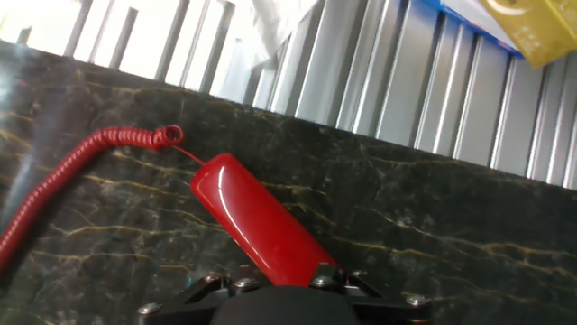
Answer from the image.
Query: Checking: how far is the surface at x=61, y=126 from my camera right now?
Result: 13.5 in
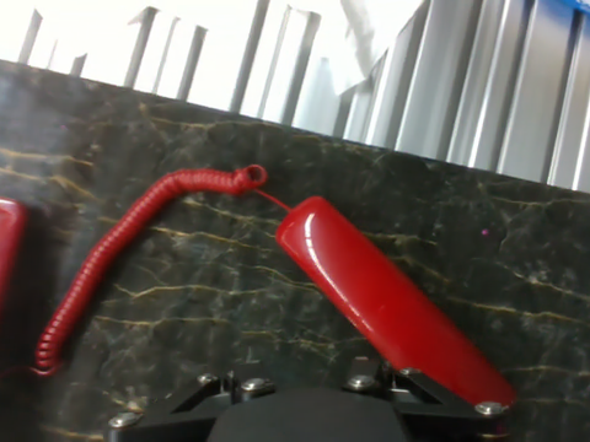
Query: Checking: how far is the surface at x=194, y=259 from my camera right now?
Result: 15.7 in
